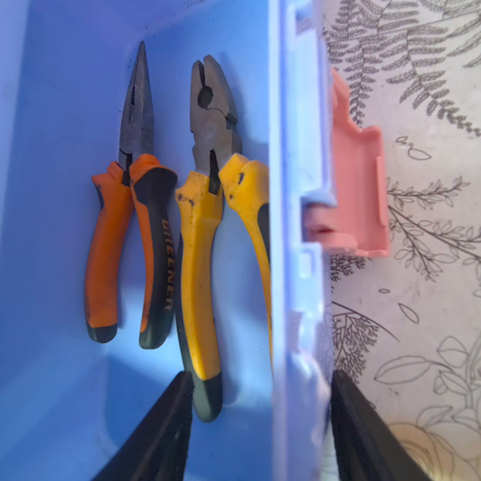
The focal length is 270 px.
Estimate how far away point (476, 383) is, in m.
0.094
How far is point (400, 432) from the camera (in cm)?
10.2
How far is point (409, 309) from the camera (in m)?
0.105
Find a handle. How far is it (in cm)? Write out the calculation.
Position in the image: (152, 179)
Opposite edges: (152, 155), (160, 345)
Span in pixels = √((160 − 152)² + (345 − 155)²) = 190 px
Actual span ≈ 9.3 cm
Depth = focal length × actual span / span in pixels = 270 × 9.3 / 190 = 13.2 cm
